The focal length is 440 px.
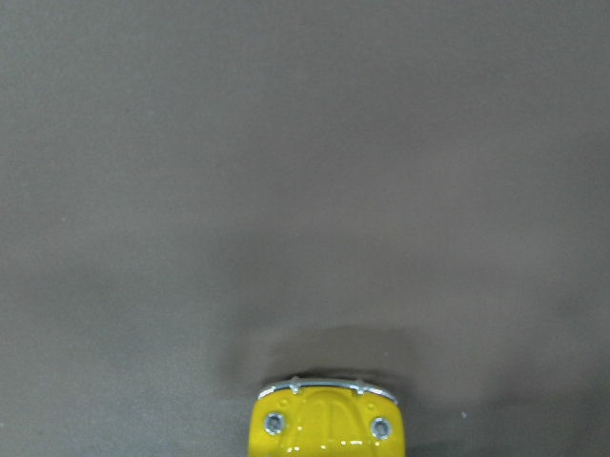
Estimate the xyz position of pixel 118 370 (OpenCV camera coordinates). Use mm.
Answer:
(-54, 41, 129)

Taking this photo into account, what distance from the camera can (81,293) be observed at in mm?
122

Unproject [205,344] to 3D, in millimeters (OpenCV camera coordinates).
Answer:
(-28, 33, 126)

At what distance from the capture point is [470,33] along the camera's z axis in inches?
4.14

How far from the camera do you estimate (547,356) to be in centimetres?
13.2

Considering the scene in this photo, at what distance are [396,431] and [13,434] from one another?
0.118 m

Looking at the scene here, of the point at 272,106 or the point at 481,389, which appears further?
the point at 481,389

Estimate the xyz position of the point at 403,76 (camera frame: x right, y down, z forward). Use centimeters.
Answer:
(2.4, -3.7, 10.7)

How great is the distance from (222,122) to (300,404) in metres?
0.075

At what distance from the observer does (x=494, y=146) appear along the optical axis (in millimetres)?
113

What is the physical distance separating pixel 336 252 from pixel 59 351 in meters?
0.084

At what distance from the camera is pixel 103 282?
0.121m

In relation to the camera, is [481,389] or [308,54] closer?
[308,54]

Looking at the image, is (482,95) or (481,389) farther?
(481,389)

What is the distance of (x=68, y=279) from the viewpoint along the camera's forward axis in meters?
0.120

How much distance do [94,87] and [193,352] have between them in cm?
7.5

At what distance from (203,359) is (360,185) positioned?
67mm

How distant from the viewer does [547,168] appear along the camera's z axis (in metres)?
0.114

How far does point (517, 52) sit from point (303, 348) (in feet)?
0.311

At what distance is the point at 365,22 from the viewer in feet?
0.339

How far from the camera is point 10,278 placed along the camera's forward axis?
120mm
